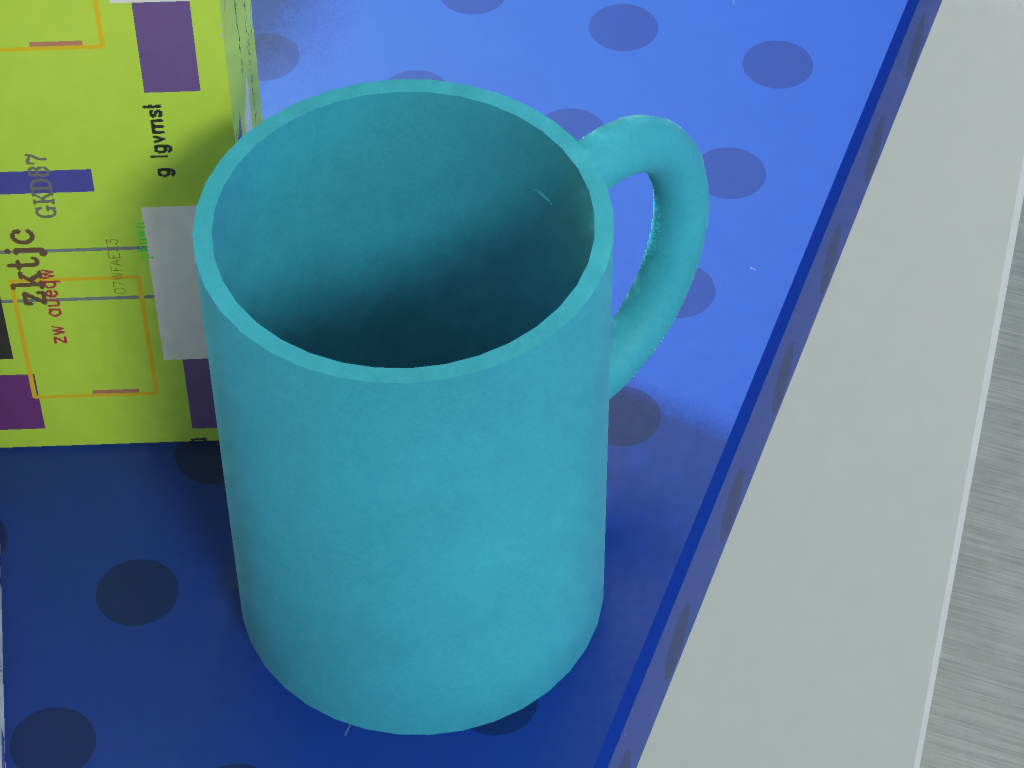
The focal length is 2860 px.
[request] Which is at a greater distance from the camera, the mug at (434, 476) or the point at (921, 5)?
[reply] the point at (921, 5)
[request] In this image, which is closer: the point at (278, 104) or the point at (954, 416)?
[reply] the point at (278, 104)
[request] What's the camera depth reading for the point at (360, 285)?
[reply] 50.4 centimetres
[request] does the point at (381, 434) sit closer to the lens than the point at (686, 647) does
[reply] yes
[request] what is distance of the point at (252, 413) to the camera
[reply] 45.1 centimetres
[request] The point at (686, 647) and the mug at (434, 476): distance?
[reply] 69.1 centimetres
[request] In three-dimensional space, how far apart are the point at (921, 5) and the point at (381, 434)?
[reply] 24.2 centimetres
